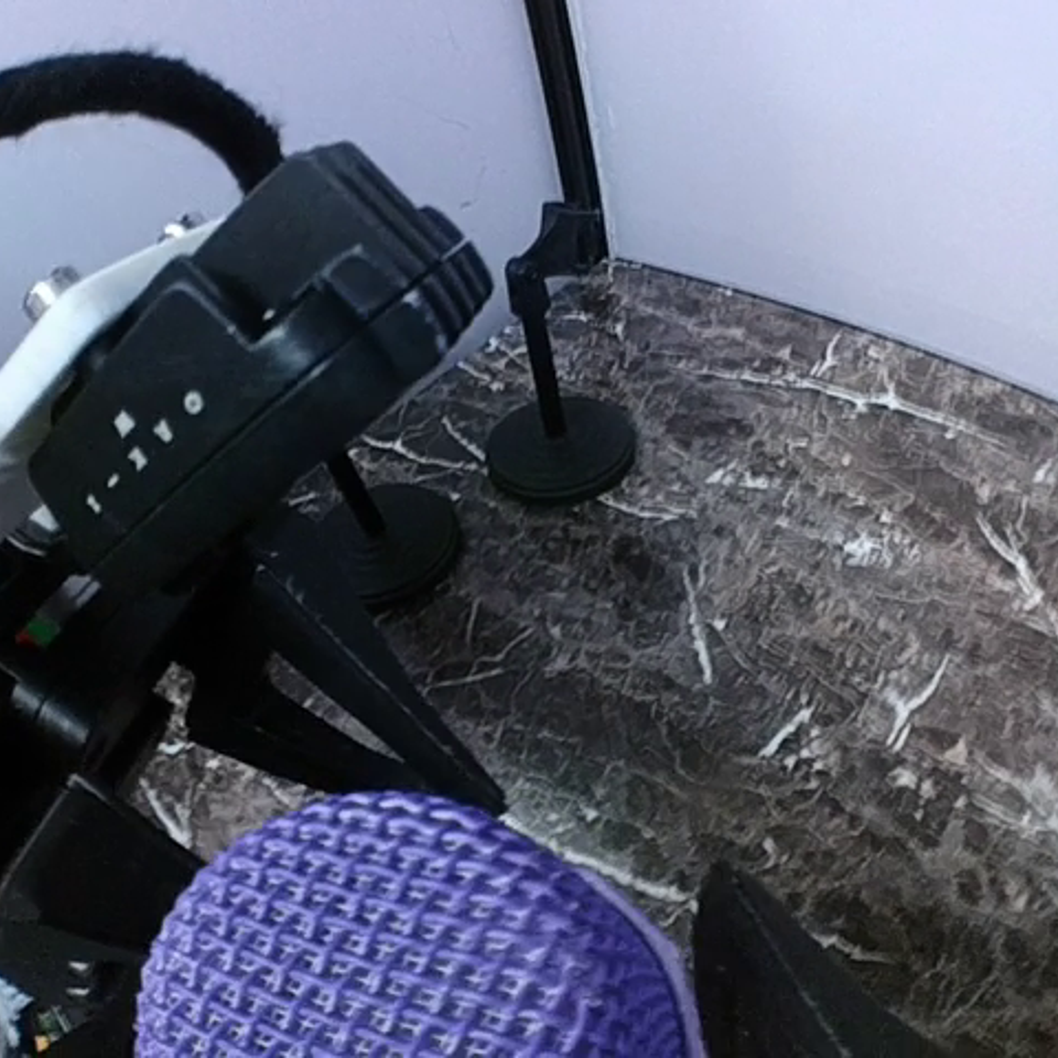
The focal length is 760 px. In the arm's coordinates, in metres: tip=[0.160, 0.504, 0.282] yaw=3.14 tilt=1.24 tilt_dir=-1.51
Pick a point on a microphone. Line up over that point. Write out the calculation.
Microphone: at (373, 924)
Spot straight below the gripper: (491, 914)
Offset right in the picture ≈ -0.006 m
Offset up in the picture ≈ -0.009 m
Picture right, in the arm's axes = (cos(yaw), sin(yaw)) = (cos(3.14), sin(3.14)) = (-1.000, 0.002)
Picture up, in the arm's axes = (-sin(yaw), cos(yaw)) = (-0.002, -1.000)
Move = offset right · picture right + offset up · picture up = -0.006 · (-1.000, 0.002) + (-0.009) · (-0.002, -1.000) = (0.006, 0.009) m
Target = tip + move = (0.160, 0.504) + (0.006, 0.009) = (0.166, 0.513) m
Distance to move = √(0.006² + 0.009²) = 0.011 m
Lined up to begin with (within 0.02 m)? 0.011 < 0.02, so yes
